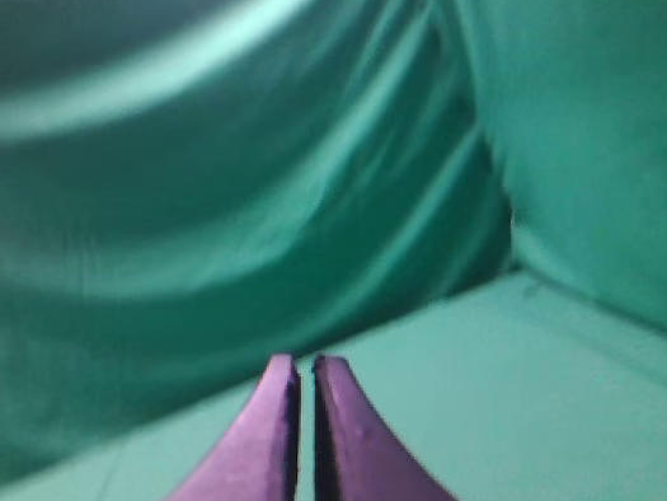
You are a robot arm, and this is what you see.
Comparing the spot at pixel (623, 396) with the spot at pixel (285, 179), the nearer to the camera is the spot at pixel (623, 396).
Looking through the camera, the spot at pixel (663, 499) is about 39 centimeters away.
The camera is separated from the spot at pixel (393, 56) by 64 centimeters.
